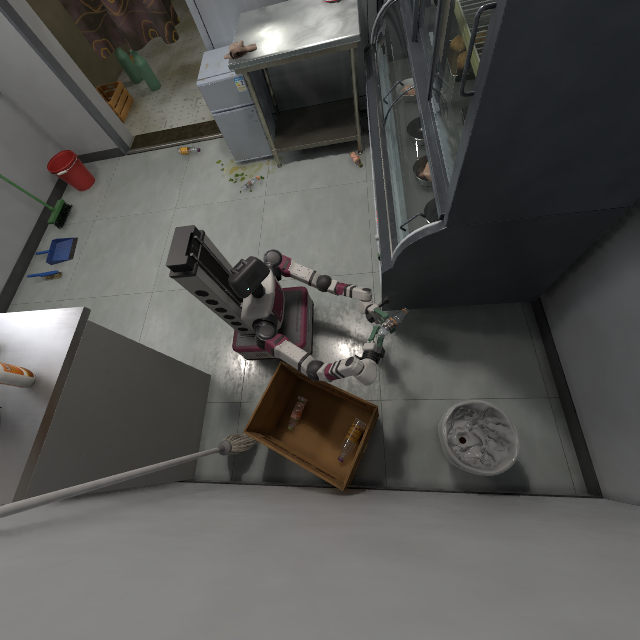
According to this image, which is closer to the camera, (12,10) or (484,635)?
(484,635)

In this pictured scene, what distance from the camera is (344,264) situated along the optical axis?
2030mm

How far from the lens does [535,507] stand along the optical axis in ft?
3.28

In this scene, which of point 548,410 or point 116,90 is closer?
point 548,410

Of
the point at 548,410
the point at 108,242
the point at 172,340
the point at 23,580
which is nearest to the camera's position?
the point at 23,580

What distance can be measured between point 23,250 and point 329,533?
3444 millimetres

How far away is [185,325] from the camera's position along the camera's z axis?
2.08 m

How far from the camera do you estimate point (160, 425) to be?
1428 millimetres

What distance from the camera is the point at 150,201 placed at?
268.9cm

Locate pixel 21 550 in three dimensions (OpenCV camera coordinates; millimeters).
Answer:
(-502, 388, 505)

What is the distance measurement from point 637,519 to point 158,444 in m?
1.74

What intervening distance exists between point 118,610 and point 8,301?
10.640 ft

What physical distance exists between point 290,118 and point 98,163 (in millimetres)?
2118

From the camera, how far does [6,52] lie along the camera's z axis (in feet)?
7.46

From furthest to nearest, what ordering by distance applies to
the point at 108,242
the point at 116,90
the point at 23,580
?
the point at 116,90, the point at 108,242, the point at 23,580

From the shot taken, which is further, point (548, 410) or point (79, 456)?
point (548, 410)

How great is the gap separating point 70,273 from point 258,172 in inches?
70.53

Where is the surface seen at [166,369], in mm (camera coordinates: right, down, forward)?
(-764, 246, 1493)

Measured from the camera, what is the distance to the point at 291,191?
2402 mm

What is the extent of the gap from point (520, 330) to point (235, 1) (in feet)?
9.13

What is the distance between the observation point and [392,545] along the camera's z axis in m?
0.56

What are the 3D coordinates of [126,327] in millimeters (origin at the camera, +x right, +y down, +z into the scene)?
(-1400, 54, 2171)

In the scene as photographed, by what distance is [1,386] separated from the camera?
1.01 meters
